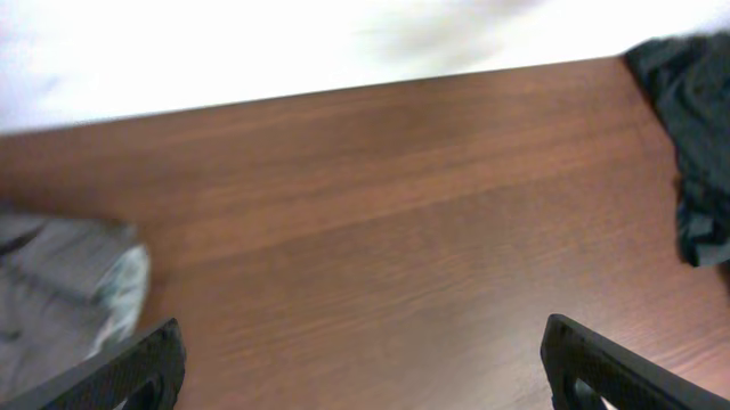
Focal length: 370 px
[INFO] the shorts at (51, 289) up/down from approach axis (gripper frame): 3in down.
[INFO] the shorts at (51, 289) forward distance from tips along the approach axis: 5in.
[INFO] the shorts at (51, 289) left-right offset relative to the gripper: 8in to the left.
